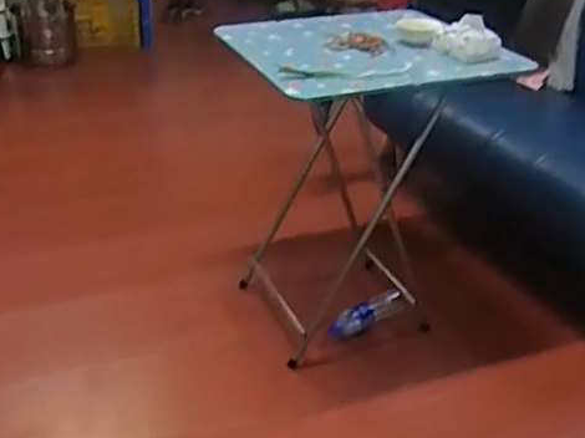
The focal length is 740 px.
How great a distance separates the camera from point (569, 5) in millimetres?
2353

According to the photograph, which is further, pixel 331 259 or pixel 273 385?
pixel 331 259

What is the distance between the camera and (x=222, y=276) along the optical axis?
2176 millimetres

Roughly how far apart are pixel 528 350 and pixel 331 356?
507 millimetres

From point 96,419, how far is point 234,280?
2.014ft

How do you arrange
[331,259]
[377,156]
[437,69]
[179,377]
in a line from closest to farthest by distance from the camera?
[437,69]
[179,377]
[331,259]
[377,156]

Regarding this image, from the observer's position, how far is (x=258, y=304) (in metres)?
2.012

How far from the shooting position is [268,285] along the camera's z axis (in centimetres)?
207.7

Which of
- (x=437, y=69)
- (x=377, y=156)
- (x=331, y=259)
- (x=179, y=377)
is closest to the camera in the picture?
(x=437, y=69)

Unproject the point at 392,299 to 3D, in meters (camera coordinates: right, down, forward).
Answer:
(0.271, 0.217, 2.023)

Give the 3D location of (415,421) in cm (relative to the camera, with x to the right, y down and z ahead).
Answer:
(27.2, 45.0, 167.0)

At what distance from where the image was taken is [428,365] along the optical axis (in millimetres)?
1831

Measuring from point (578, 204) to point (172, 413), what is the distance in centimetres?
108.9

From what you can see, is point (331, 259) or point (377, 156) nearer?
point (331, 259)

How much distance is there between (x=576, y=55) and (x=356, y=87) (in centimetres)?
117.5

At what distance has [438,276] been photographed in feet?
7.045

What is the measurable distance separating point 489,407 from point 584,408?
0.218m

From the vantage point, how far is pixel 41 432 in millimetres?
1647

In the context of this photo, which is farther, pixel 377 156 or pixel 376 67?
pixel 377 156

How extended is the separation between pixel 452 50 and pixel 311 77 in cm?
35.2

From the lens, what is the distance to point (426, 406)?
1.715 metres

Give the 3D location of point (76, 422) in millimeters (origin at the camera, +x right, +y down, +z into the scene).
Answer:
(-485, 456, 1664)

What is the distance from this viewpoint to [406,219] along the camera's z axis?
8.215ft
